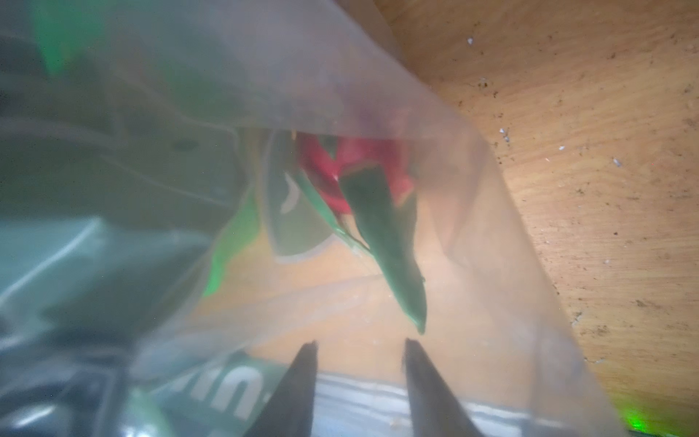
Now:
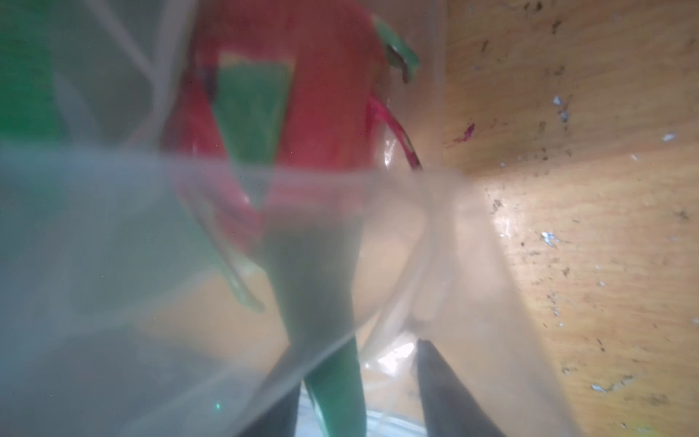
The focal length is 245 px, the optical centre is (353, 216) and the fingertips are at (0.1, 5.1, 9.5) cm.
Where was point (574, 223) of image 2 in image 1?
[523, 201]
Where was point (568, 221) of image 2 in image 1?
[519, 201]
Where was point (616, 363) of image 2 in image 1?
[569, 303]
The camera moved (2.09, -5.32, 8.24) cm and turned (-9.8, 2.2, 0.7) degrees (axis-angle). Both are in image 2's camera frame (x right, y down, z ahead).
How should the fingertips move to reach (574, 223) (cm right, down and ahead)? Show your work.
In image 1: (523, 201)
Lens distortion: small
With the camera's turn undone = (523, 201) rotated by (9.8, -2.2, -0.7) degrees = (513, 157)
Parallax in y = 157 − 223 = -66 px
Pixels from centre = 157 − 216 = -59 px
Depth = (focal length × move down − pixels from centre × move ahead) ÷ parallax = (245 × (-5.32) − (-59) × 8.24) ÷ (-66) = (-1303.4 − (-486.16)) ÷ (-66) = -817.24 ÷ (-66) = 12.4 cm
Right of the camera = (x − centre x) × depth ÷ focal length = (574 − 353) × 12.4 ÷ 245 = 11.2 cm
Down from the camera = (y − centre y) × depth ÷ focal length = (223 − 216) × 12.4 ÷ 245 = 0.4 cm
Offset = (right, down, depth) − fingertips = (11.2, 0.4, 12.4) − (0.1, 5.1, 9.5) = (11.1, -4.7, 2.9) cm
Would the fingertips close on that exact spot? no
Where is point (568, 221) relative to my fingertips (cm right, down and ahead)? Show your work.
In image 1: (519, 201)
Lens distortion: small
With the camera's turn undone = (519, 201) rotated by (9.8, -2.2, -0.7) degrees = (509, 157)
Parallax in y = 157 − 221 = -64 px
Pixels from centre = 157 − 216 = -59 px
Depth = (focal length × move down − pixels from centre × move ahead) ÷ parallax = (245 × (-5.32) − (-59) × 8.24) ÷ (-64) = (-1303.4 − (-486.16)) ÷ (-64) = -817.24 ÷ (-64) = 12.8 cm
Right of the camera = (x − centre x) × depth ÷ focal length = (568 − 353) × 12.8 ÷ 245 = 11.2 cm
Down from the camera = (y − centre y) × depth ÷ focal length = (221 − 216) × 12.8 ÷ 245 = 0.3 cm
Offset = (right, down, depth) − fingertips = (11.2, 0.3, 12.8) − (0.1, 5.1, 9.5) = (11.1, -4.8, 3.3) cm
Would the fingertips close on that exact spot? no
